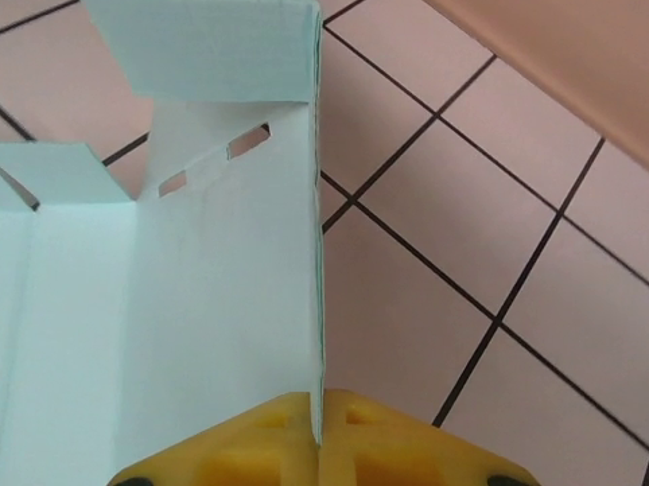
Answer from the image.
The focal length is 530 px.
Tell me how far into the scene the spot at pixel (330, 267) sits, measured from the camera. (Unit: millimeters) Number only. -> 268
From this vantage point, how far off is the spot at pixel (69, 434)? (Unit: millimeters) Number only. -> 180
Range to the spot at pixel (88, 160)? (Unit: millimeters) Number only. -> 193
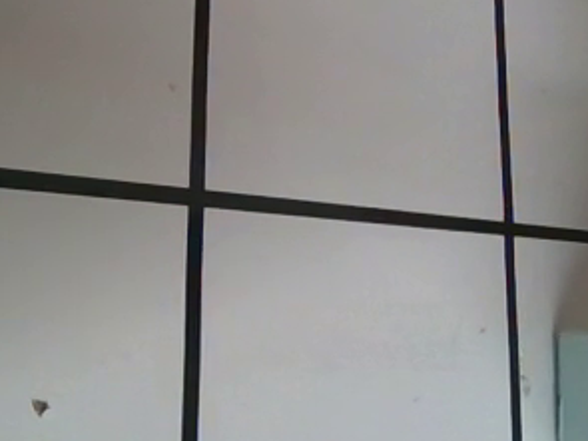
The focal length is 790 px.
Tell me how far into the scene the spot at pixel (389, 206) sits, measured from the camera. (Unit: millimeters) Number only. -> 207
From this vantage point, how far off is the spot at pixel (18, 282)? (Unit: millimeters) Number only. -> 154
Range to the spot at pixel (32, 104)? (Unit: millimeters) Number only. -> 159
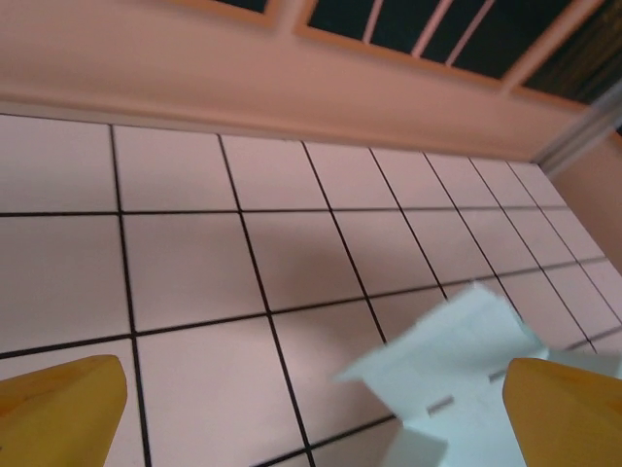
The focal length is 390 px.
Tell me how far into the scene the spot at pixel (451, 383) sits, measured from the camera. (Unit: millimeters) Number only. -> 223
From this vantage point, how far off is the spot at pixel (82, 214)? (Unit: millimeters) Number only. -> 288
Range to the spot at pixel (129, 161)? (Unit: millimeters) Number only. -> 331
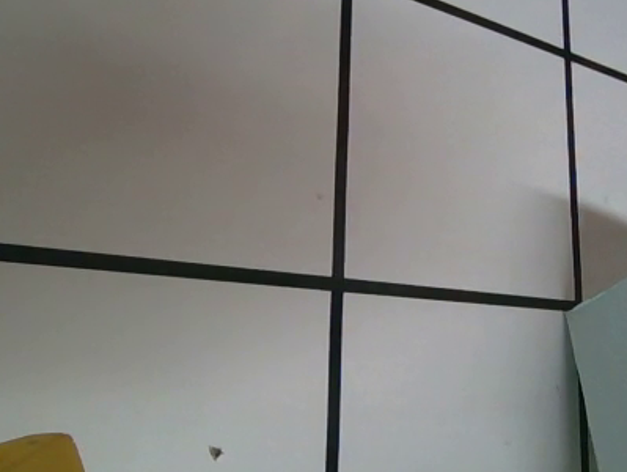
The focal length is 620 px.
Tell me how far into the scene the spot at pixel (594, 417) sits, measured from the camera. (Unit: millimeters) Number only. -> 199
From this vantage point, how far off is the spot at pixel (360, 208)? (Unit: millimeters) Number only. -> 185
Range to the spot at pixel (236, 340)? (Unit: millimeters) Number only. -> 162
